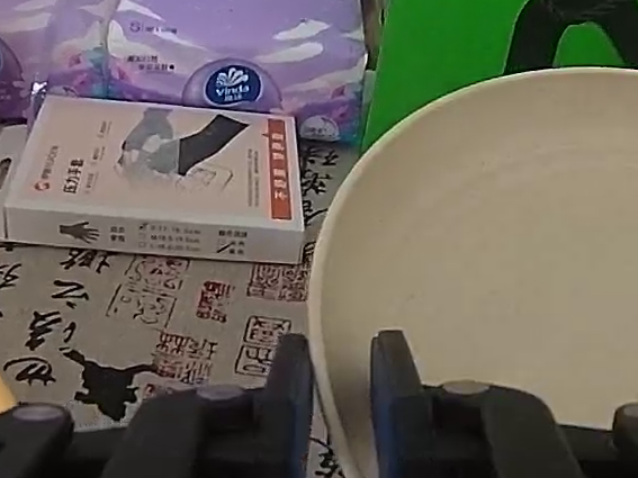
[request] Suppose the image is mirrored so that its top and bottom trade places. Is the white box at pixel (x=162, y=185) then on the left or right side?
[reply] left
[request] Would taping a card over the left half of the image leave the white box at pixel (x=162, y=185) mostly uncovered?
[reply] no
